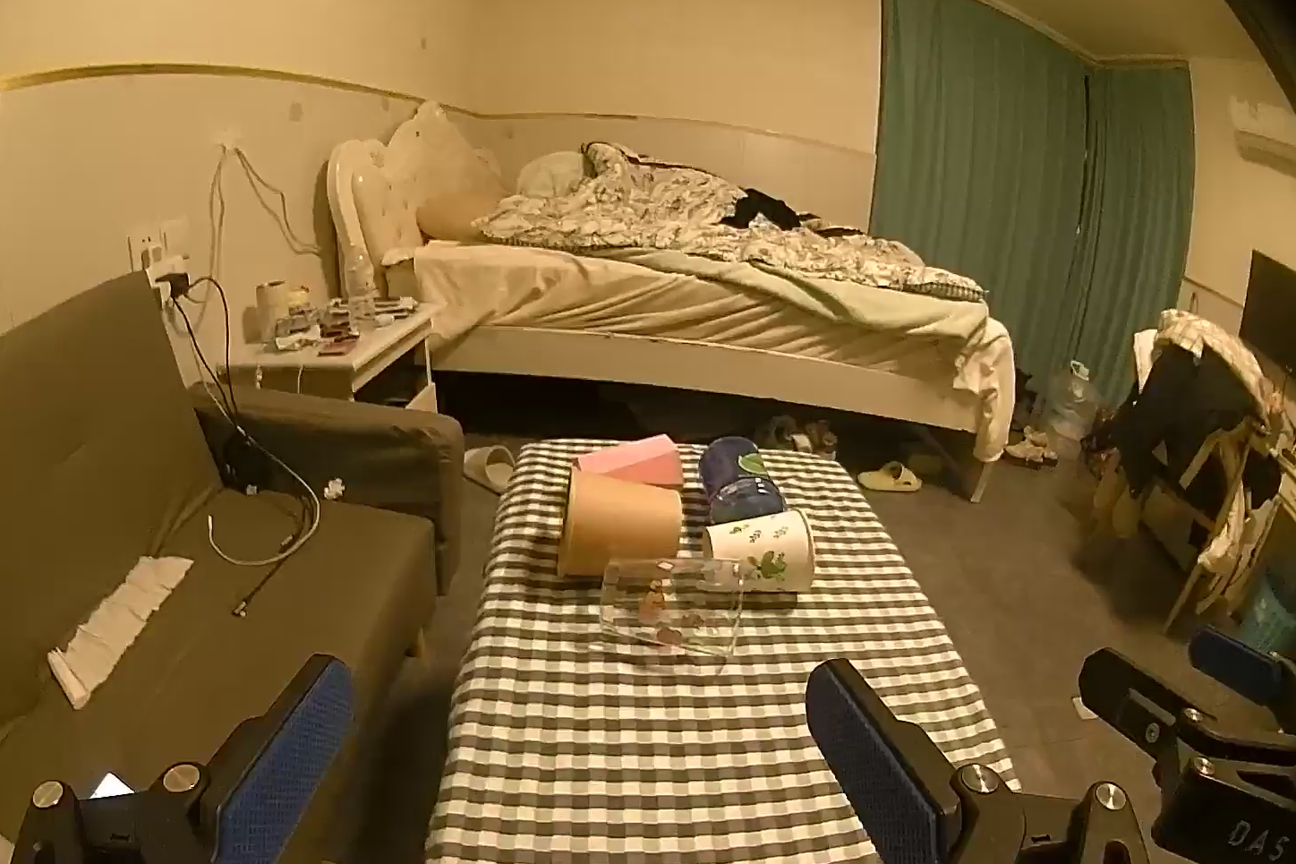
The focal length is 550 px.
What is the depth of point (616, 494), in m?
0.42
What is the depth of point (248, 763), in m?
0.07
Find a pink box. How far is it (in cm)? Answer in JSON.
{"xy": [651, 459], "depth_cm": 51.2}
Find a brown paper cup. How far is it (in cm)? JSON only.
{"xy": [610, 519], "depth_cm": 40.9}
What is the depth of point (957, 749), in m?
0.30
